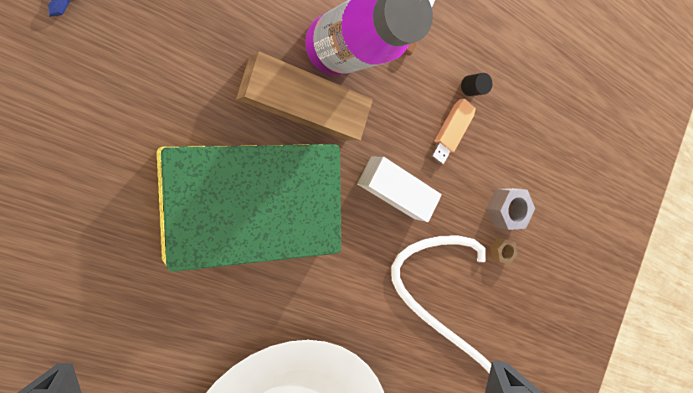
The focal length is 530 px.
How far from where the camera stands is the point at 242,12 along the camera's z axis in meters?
0.344

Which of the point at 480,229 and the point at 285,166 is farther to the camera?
the point at 480,229

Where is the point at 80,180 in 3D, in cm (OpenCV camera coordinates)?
(-15.7, -0.9, 31.3)

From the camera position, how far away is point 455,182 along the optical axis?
42.8 centimetres

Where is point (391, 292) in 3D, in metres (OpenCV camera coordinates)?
(0.035, 0.074, 0.411)

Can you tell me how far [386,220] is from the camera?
1.324 ft

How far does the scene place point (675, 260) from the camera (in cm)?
154.8

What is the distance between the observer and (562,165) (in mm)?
476

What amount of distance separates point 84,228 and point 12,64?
3.90 inches

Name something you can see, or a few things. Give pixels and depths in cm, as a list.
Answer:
- cap (476, 85): 40.6 cm
- plug (453, 130): 41.1 cm
- nut (518, 211): 44.9 cm
- sponge (248, 204): 32.8 cm
- block (304, 97): 34.3 cm
- bottle (367, 32): 29.5 cm

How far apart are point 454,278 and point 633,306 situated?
1.291m

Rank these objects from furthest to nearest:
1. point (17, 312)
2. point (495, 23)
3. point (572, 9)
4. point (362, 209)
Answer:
1. point (572, 9)
2. point (495, 23)
3. point (362, 209)
4. point (17, 312)

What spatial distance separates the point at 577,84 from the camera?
0.474 meters

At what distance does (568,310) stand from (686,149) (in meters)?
1.306

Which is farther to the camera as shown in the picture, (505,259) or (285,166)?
(505,259)

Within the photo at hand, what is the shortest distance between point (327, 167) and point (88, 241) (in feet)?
0.501

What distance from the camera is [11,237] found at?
0.300 meters

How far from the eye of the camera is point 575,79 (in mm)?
473
